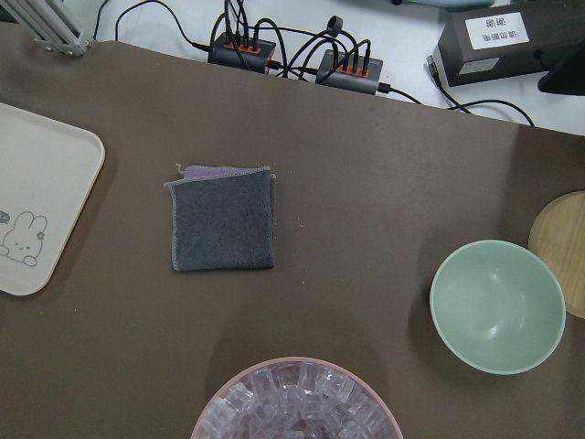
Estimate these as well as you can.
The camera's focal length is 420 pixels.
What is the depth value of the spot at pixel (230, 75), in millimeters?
567 mm.
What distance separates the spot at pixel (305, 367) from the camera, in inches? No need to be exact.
16 in.
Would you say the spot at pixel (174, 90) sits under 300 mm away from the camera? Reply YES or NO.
NO.
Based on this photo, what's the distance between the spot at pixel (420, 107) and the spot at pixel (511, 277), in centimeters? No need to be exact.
23 cm.
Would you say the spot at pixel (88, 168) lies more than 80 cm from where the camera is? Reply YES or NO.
NO.
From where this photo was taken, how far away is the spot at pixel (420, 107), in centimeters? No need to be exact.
54 cm.
